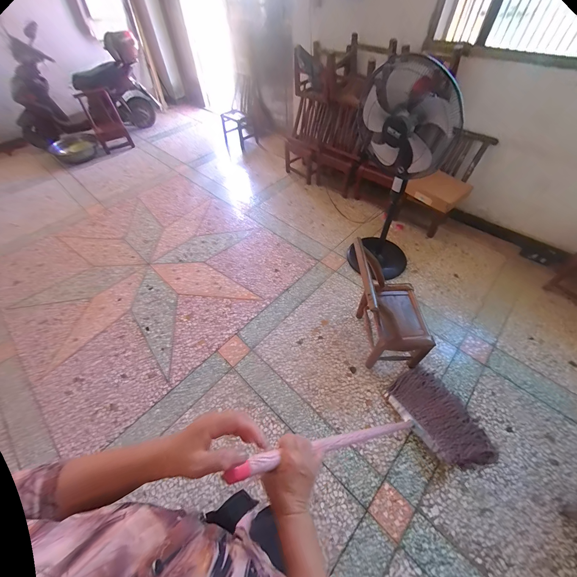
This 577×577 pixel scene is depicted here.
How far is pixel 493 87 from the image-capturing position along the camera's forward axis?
5.064ft

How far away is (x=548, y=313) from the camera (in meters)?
1.552

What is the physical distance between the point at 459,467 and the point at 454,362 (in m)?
0.515

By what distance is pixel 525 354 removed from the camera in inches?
56.42

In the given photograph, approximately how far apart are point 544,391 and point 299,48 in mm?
2949

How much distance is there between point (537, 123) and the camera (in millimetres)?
1544

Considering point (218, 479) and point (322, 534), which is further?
point (218, 479)

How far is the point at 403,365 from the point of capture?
139.8 cm

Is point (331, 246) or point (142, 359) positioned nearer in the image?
point (142, 359)

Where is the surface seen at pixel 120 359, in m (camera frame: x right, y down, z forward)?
(-0.956, 0.405, 1.453)

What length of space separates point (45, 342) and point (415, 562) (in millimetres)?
2122

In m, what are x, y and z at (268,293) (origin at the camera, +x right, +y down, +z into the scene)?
(-0.138, 0.036, 1.751)

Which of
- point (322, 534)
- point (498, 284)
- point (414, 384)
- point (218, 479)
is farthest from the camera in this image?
point (498, 284)

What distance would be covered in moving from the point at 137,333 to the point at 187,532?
153.6 centimetres

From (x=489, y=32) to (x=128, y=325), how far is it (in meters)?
2.846

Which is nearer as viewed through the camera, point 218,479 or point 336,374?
point 218,479

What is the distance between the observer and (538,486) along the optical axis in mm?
1098

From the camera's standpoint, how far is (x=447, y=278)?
5.723 ft

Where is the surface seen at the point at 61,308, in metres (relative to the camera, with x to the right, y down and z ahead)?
(-1.495, 0.130, 1.675)

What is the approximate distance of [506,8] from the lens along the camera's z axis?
1.486 m

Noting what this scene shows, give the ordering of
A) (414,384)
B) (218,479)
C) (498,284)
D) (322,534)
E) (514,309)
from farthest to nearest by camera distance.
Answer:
(498,284) > (514,309) > (414,384) > (218,479) > (322,534)

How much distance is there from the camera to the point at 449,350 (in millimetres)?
1479

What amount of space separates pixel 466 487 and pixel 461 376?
1.648 feet
